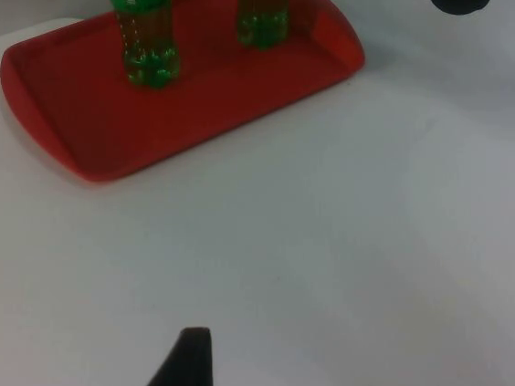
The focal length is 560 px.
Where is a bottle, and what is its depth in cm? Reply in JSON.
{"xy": [142, 5], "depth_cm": 53.5}
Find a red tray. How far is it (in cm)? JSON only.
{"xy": [108, 128], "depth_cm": 57.2}
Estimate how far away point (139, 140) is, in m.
0.560
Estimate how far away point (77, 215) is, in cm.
50.4
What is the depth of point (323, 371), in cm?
40.7
